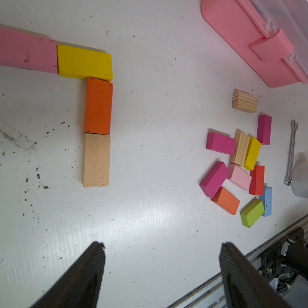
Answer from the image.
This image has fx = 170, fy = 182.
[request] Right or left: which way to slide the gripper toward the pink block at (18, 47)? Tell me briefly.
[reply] Left, no doubt.
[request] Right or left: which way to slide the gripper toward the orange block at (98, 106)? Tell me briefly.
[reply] Left, no doubt.
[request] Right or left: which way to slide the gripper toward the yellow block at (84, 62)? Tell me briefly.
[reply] Left, no doubt.
